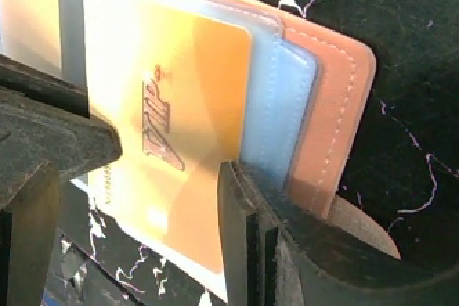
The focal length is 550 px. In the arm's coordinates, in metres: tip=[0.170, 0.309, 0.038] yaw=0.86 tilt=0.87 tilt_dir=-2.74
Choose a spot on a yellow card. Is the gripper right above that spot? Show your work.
Yellow card: at (181, 118)
Going straight down, the gripper lands at: (181, 146)
Offset right in the image: about -0.001 m
Offset up in the image: about 0.009 m
Image right, in the arm's axes = (cos(yaw), sin(yaw)) = (cos(0.86), sin(0.86)) = (0.652, 0.758)
Image up, in the arm's axes = (-sin(yaw), cos(yaw)) = (-0.758, 0.652)
Move = offset right * image right + offset up * image up = -0.001 * (0.652, 0.758) + 0.009 * (-0.758, 0.652) = (-0.007, 0.005) m
Goal = tip + move = (0.170, 0.309) + (-0.007, 0.005) = (0.163, 0.314) m
Distance to move = sqrt((-0.007)^2 + 0.005^2) = 0.009 m
Lined up (within 0.02 m)? 0.009 < 0.02, so yes
